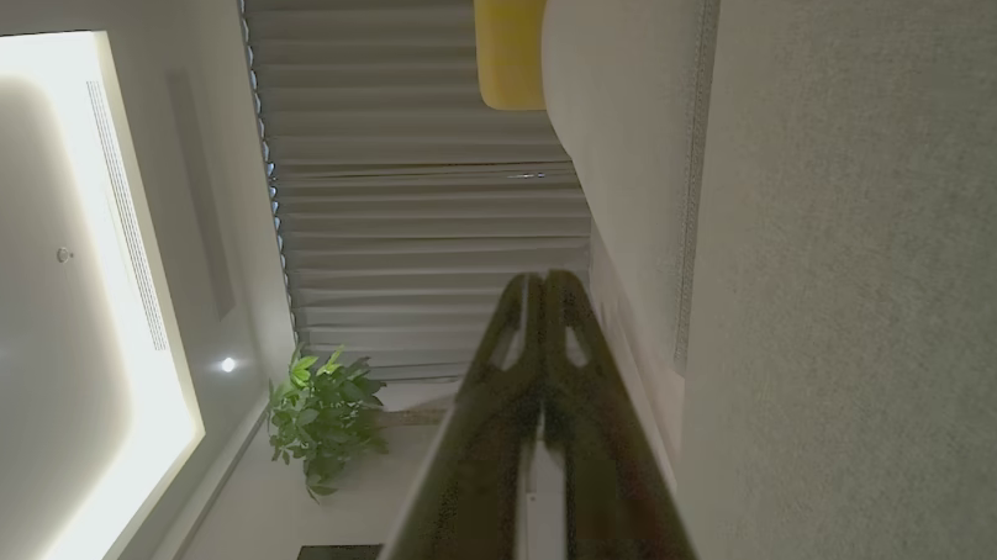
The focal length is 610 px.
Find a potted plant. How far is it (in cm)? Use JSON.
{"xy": [321, 421], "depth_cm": 328.7}
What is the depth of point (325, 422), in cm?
331.0
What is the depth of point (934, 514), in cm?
17.1
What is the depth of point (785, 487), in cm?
26.1
